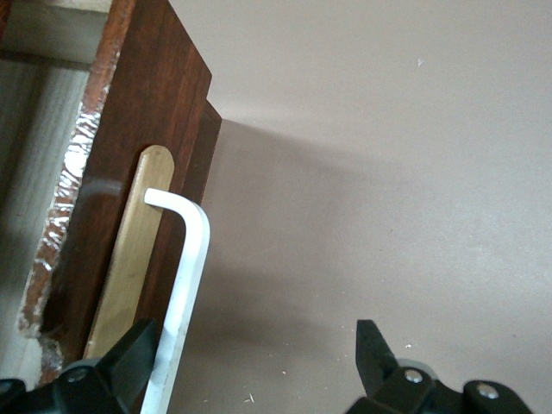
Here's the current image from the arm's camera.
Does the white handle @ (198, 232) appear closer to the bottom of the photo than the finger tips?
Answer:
no
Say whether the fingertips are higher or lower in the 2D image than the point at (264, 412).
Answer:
higher
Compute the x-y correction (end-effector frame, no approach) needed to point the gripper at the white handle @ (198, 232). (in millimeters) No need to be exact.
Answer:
25 to the left, 54 up
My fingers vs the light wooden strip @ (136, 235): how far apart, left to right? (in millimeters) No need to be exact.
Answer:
59 to the left
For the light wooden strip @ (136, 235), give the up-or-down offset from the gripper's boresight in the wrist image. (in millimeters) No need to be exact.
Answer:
50 up
